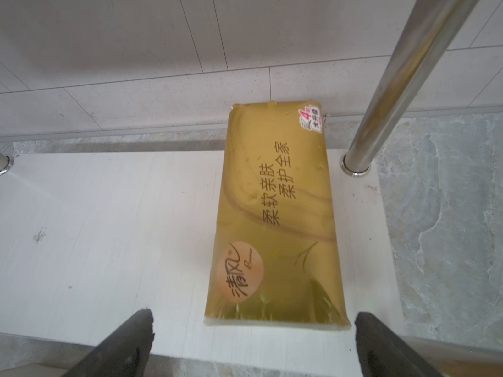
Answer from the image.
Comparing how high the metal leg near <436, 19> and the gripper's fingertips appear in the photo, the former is higher.
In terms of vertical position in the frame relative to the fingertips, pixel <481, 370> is further down.
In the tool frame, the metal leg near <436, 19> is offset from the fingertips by 9.2 cm to the right, 11.6 cm up and 7.2 cm forward.
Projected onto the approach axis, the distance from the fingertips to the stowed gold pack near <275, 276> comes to 2.6 cm.
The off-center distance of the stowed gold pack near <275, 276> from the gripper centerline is 1.2 cm to the right.
